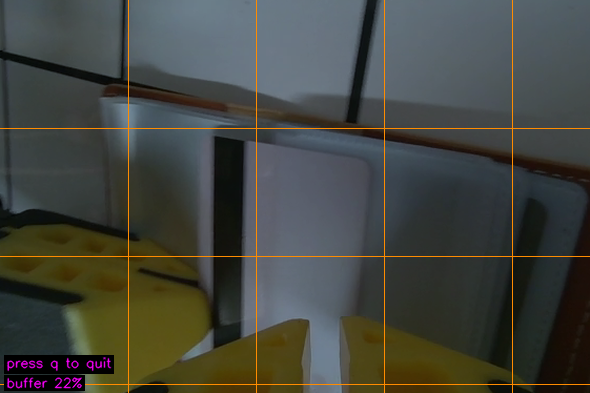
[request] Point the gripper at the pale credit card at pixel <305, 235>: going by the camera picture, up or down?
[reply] Up, in its own frame.
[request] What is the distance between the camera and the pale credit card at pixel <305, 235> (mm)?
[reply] I'd estimate 107 mm.
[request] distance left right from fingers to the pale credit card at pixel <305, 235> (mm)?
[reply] About 5 mm to the left.
